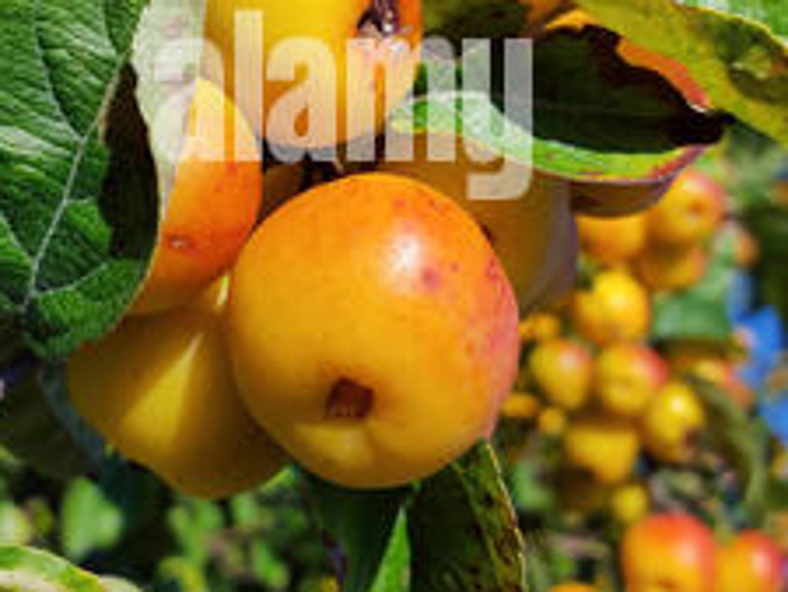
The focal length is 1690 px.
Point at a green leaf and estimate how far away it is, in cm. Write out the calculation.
Location: (569, 113)
Opposite edges: (408, 99), (719, 127)
Span in pixels = √((719 − 408)² + (127 − 99)²) = 312 px
Actual span ≈ 3.5 cm
Depth = focal length × actual span / span in pixels = 1690 × 3.5 / 312 = 19.0 cm
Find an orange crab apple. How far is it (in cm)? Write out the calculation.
Location: (372, 331)
Opposite edges: (337, 180), (408, 481)
Span in pixels = √((408 − 337)² + (481 − 180)²) = 309 px
Actual span ≈ 3.2 cm
Depth = focal length × actual span / span in pixels = 1690 × 3.2 / 309 = 17.5 cm
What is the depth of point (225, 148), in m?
0.176
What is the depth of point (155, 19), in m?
0.171
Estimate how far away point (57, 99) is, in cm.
17.9
